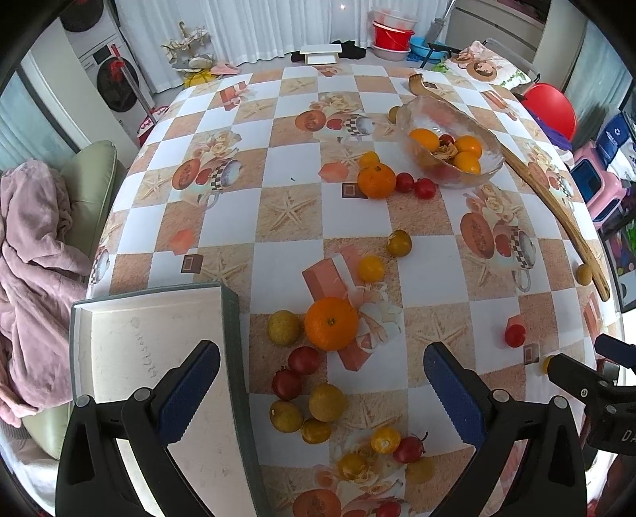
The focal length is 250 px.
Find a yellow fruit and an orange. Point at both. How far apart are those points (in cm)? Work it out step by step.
Yellow fruit: pixel (283, 325), depth ~ 17.3 cm
Orange: pixel (332, 318), depth ~ 16.3 cm
Gap in the image plane ~ 3.6 cm
Depth gap = 17.3 - 16.3 = 1.0 cm
Distance = sqrt(gap in the image plane**2 + depth gap**2) = sqrt(3.6**2 + 1.0**2) = 3.7 cm
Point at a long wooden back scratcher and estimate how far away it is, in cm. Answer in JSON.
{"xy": [416, 86], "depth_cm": 29.7}
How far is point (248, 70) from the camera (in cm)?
145.2
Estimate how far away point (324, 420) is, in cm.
15.1
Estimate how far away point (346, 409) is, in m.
0.168
